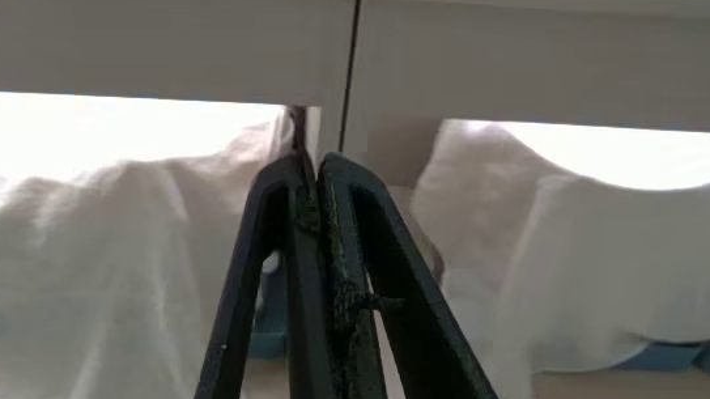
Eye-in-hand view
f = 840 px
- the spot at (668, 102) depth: 55.8 cm
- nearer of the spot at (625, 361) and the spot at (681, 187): the spot at (681, 187)
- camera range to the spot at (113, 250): 77.4 cm
